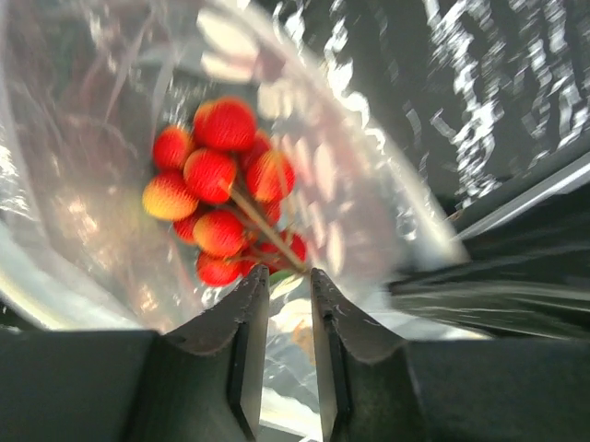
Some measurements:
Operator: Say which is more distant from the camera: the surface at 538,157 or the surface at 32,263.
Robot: surface at 538,157
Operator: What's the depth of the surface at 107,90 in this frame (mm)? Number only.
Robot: 278
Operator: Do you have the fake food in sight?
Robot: Yes
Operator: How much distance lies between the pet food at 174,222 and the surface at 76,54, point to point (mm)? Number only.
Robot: Pet food not found
